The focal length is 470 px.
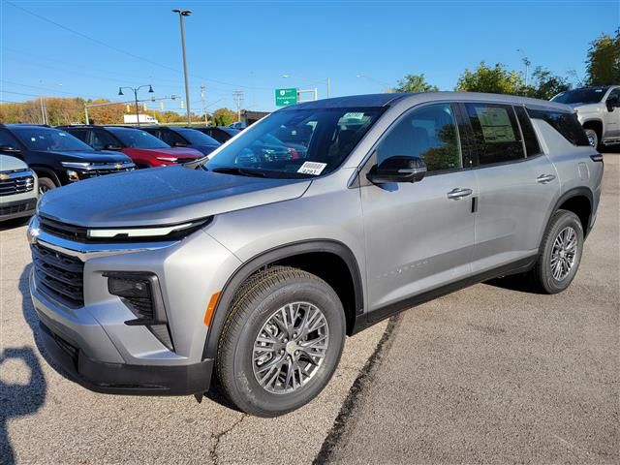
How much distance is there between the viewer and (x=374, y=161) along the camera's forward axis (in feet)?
9.84

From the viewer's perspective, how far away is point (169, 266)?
2.17 m

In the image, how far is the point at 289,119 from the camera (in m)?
3.81

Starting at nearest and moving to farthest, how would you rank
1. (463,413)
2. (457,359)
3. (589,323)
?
(463,413) → (457,359) → (589,323)

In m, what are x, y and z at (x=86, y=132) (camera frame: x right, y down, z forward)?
(-5.27, -2.37, 11.12)

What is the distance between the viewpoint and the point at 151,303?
2.22 meters

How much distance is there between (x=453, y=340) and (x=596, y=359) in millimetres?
973

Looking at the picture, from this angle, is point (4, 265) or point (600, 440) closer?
point (600, 440)

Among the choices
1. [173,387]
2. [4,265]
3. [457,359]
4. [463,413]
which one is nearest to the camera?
[173,387]

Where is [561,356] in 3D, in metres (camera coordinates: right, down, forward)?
(1.82, 0.90, 3.42)

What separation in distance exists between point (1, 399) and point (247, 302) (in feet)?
5.62

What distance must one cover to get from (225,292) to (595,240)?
252 inches

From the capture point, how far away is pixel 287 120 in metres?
3.81

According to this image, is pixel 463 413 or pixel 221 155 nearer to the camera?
pixel 463 413

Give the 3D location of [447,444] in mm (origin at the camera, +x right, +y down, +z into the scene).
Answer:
(714, 1103, 2455)

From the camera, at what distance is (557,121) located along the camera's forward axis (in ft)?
14.9

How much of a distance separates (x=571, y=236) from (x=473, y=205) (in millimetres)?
1795

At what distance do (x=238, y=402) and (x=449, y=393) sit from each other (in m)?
1.31

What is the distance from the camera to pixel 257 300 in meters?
2.45

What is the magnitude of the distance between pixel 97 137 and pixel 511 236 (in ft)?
33.2

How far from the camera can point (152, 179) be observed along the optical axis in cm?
307

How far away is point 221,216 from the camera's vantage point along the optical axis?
2357mm

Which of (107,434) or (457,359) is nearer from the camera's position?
(107,434)
